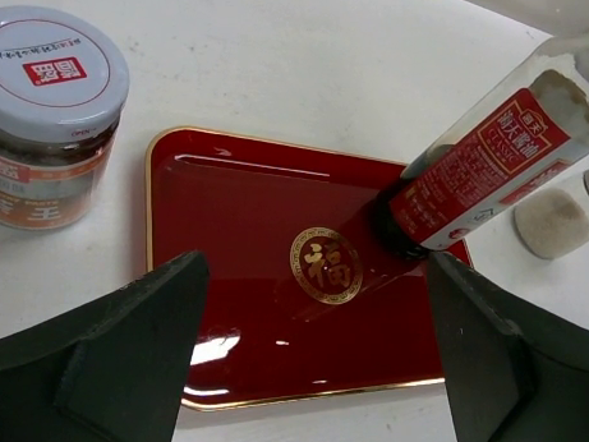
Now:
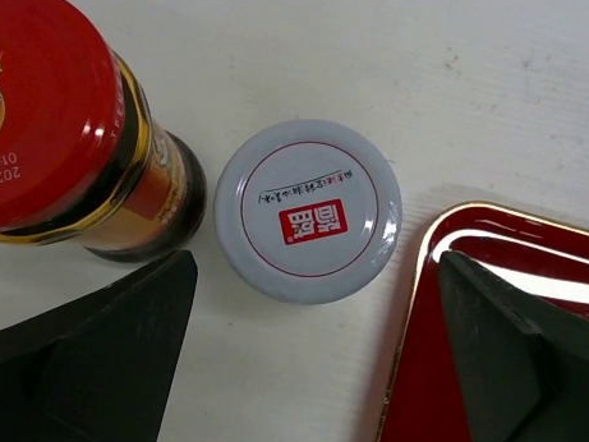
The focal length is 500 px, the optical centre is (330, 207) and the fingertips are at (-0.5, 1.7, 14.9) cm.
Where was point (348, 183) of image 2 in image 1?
[78, 47]
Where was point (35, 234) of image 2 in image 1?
out of view
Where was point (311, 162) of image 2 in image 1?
[43, 33]
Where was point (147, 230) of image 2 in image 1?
out of view
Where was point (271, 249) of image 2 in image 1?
[21, 89]
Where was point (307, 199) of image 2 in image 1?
[45, 56]
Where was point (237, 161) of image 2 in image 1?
out of view
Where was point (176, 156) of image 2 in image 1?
out of view
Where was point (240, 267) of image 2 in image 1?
out of view
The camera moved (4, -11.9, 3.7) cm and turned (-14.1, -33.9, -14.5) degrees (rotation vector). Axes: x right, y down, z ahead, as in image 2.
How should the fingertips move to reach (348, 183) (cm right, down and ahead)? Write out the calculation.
Match in image 1: (78, 47)
Lens distortion: small
Corrected for the turn = (78, 47) rotated by (14.1, 33.9, 14.5) degrees = (446, -108)
Disparity in y = -108 - 183 = -291 px
Pixels from centre = -108 - 207 = -315 px
Depth = (focal length * move down - pixels from centre * move ahead) / disparity = (500 * (-11.9) - (-315) * 3.7) / (-291) = (-5950 - (-1165.5)) / (-291) = -4784.5 / (-291) = 16.4 cm
Right of the camera = (x - centre x) * depth / focal length = (348 - 330) * 16.4 / 500 = 0.6 cm
Down from the camera = (y - centre y) * depth / focal length = (183 - 207) * 16.4 / 500 = -0.8 cm
Offset = (right, down, depth) - fingertips = (0.6, -0.8, 16.4) - (-0.5, 1.7, 14.9) = (1.1, -2.5, 1.5) cm
Between the fingers? no
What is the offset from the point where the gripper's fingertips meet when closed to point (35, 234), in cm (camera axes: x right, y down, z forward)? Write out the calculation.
Match in image 1: out of view, so can't triangulate
Estimated depth ~ 13.5 cm
Right of the camera = (x - centre x) * depth / focal length = (35 - 330) * 13.5 / 500 = -8.0 cm
Down from the camera = (y - centre y) * depth / focal length = (234 - 207) * 13.5 / 500 = 0.7 cm
Offset = (right, down, depth) - fingertips = (-8.0, 0.7, 13.5) - (-0.5, 1.7, 14.9) = (-7.5, -1.0, -1.4) cm
Between the fingers? no
